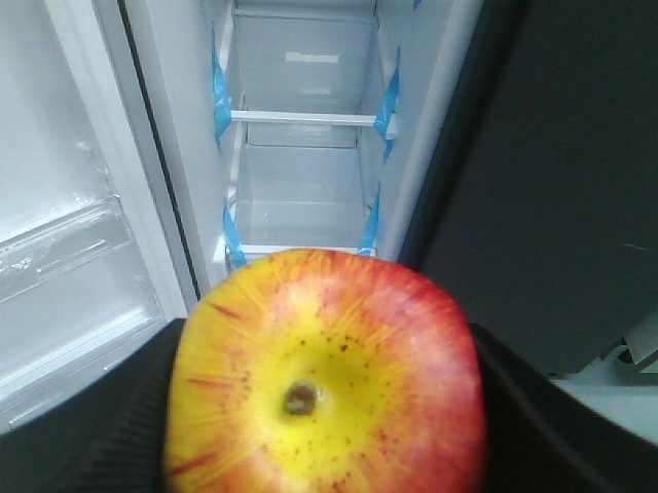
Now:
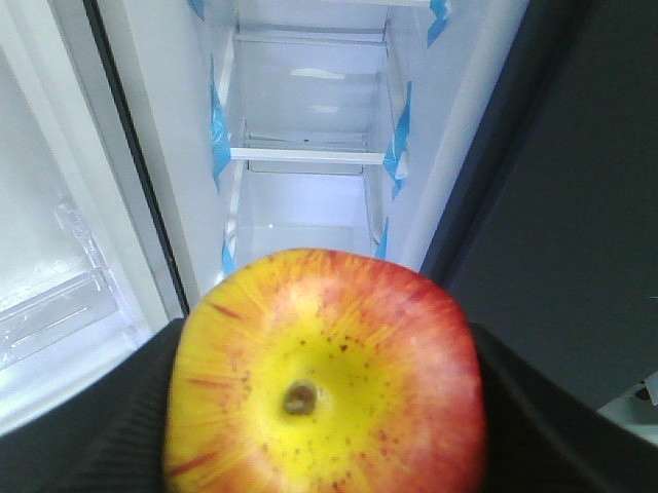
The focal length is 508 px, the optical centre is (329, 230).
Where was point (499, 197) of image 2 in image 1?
[478, 141]
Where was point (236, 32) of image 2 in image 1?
[235, 6]
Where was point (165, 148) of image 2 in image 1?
[171, 99]
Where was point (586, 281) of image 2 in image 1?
[561, 228]
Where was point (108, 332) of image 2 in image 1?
[119, 278]
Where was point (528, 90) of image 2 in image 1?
[501, 37]
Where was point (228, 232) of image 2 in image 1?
[229, 198]
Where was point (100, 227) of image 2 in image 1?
[115, 164]
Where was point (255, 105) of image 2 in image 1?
[252, 79]
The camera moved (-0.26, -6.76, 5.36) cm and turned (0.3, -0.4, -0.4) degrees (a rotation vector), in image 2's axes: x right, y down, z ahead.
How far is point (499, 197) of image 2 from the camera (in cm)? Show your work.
In image 1: (478, 141)
Lens distortion: small
Corrected for the turn = (478, 141) rotated by (-0.3, 0.4, 0.4) degrees = (482, 145)
Disparity in y = 145 - 197 = -52 px
Pixels from centre = 145 - 230 = -85 px
Depth = (focal length * move down - pixels from centre * move ahead) / disparity = (508 * (-6.76) - (-85) * 5.36) / (-52) = (-3434.08 - (-455.6)) / (-52) = -2978.48 / (-52) = 57.3 cm
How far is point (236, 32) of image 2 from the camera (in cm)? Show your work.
In image 1: (235, 6)
Lens distortion: small
Corrected for the turn = (235, 6) rotated by (-0.3, 0.4, 0.4) degrees = (240, 9)
Disparity in y = 9 - 32 = -23 px
Pixels from centre = 9 - 230 = -221 px
Depth = (focal length * move down - pixels from centre * move ahead) / disparity = (508 * (-6.76) - (-221) * 5.36) / (-23) = (-3434.08 - (-1184.56)) / (-23) = -2249.52 / (-23) = 97.8 cm
